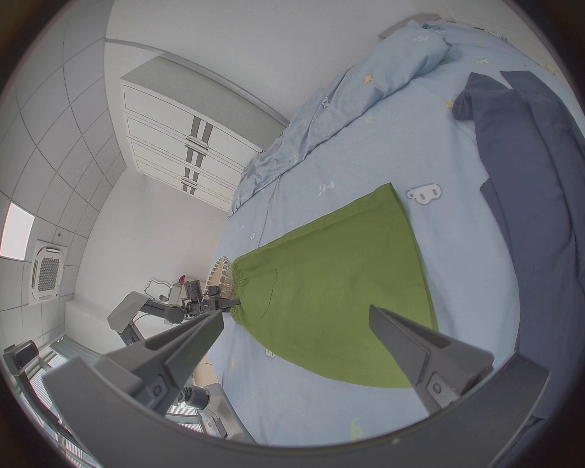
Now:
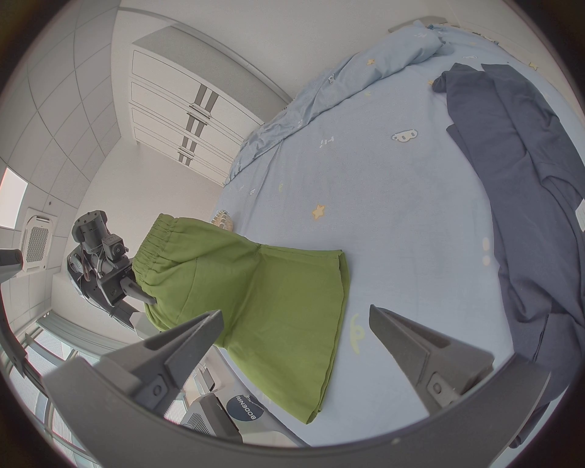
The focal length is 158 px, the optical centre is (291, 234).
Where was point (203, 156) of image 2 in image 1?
[207, 185]
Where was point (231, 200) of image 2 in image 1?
[234, 239]
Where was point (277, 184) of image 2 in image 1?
[275, 235]
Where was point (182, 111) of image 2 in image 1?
[180, 144]
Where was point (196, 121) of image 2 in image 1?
[194, 152]
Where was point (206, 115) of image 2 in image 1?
[204, 146]
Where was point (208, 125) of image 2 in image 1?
[207, 156]
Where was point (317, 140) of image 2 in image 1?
[315, 184]
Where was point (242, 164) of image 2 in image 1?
[242, 198]
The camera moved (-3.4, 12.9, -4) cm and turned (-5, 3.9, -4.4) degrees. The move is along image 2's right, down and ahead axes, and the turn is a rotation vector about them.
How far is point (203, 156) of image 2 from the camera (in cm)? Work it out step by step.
Match in image 1: (207, 185)
Lens distortion: too large to triangulate
Estimated depth: about 178.0 cm
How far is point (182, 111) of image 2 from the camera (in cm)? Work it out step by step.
Match in image 1: (180, 144)
Lens distortion: too large to triangulate
Estimated depth: about 112.6 cm
